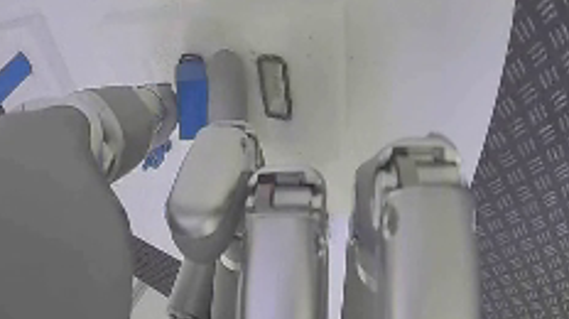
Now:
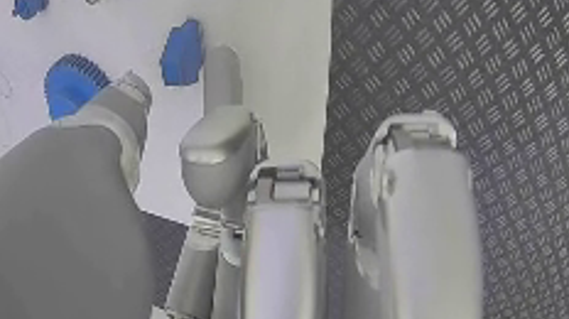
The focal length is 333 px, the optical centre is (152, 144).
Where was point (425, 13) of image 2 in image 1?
[518, 248]
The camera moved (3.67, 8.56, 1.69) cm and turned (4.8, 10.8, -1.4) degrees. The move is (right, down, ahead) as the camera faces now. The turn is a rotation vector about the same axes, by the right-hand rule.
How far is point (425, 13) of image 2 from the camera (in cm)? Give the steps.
Match in image 1: (518, 248)
Lens distortion: too large to triangulate
Depth by eye ≈ 9.3 cm
